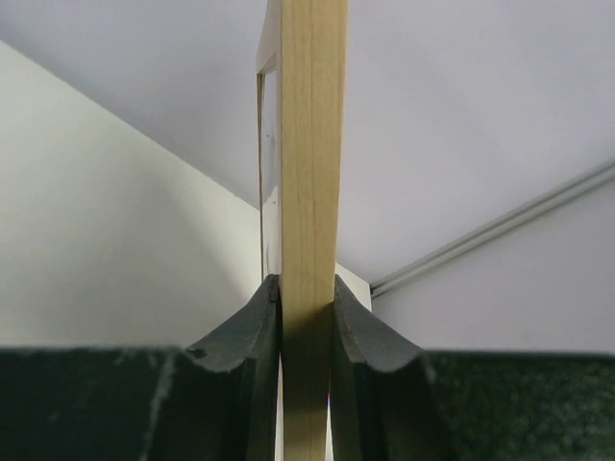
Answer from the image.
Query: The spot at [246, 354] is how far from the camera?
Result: 69 mm
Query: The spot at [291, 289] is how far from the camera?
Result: 108 mm
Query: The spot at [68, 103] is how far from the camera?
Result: 560 mm
